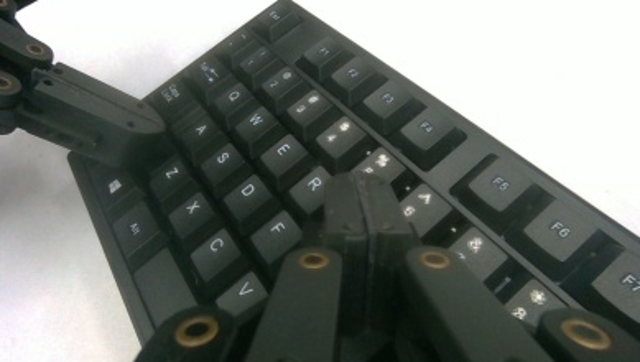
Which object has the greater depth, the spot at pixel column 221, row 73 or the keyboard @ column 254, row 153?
the spot at pixel column 221, row 73
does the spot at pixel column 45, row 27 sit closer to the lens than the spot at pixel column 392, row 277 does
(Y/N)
N
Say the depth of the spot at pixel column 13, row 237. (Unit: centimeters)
16.2cm
